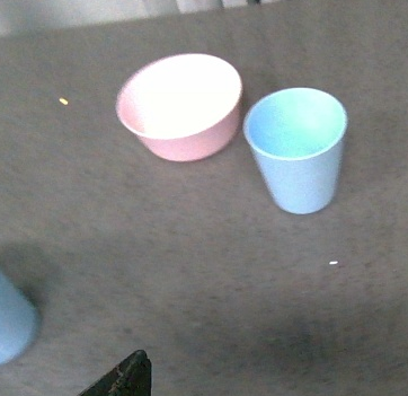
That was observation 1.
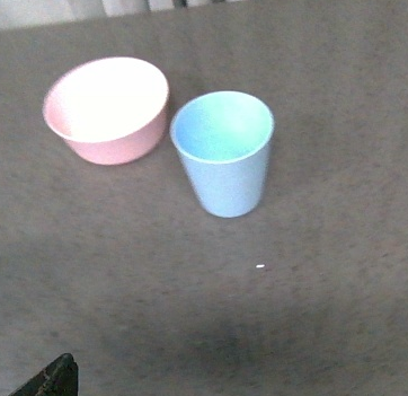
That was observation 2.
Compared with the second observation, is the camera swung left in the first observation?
Yes
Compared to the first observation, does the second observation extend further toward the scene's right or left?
Right
